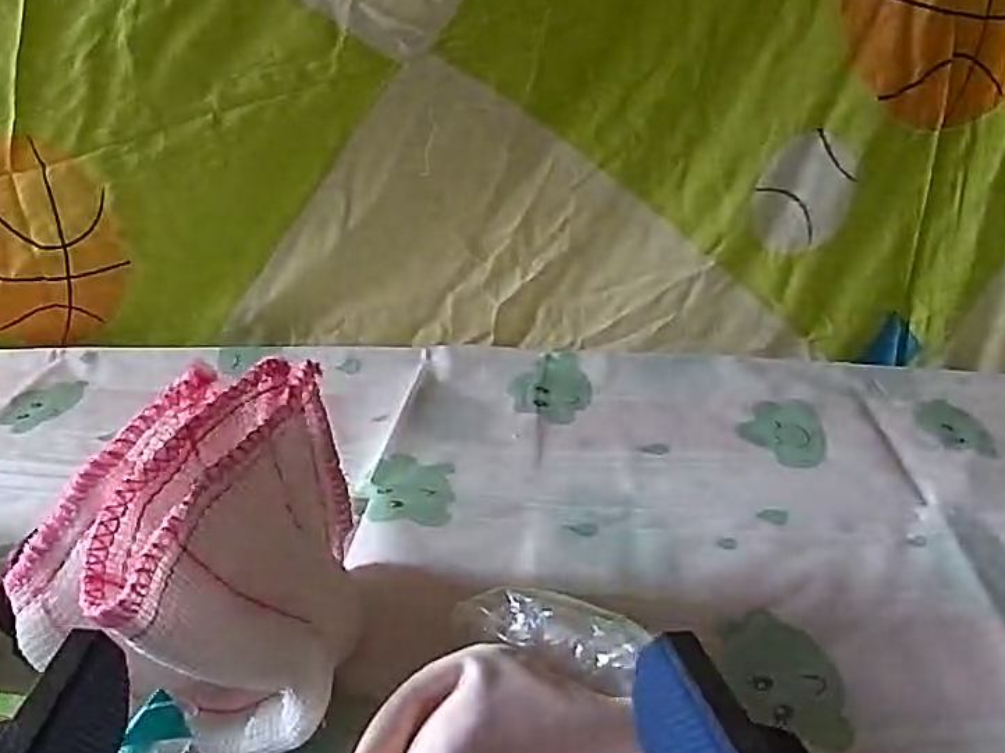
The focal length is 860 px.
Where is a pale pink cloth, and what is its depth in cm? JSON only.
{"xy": [201, 536], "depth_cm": 20.0}
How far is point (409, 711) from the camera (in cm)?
18.2
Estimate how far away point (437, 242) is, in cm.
47.1
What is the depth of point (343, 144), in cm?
44.3
